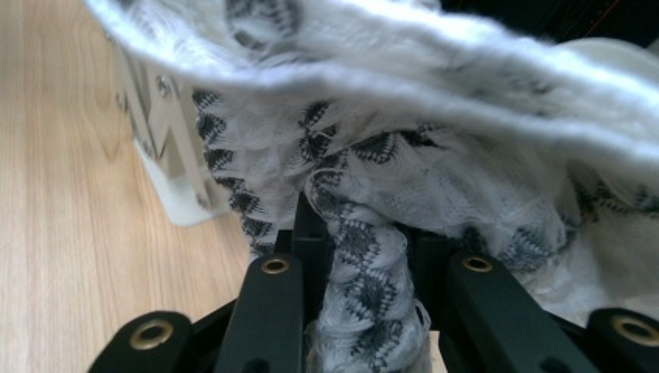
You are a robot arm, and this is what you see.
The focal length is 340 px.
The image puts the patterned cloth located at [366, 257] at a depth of 7.1 cm.
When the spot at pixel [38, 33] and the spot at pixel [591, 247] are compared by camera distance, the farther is the spot at pixel [38, 33].
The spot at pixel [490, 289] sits 6.3 cm from the camera.
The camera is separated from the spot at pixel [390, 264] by 7.1 cm.
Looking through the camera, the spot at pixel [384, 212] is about 7.5 cm away.
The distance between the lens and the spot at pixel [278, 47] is 6.5 cm.
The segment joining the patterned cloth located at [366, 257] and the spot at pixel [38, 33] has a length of 33.6 cm.
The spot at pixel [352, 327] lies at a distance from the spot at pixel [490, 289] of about 2.8 cm.
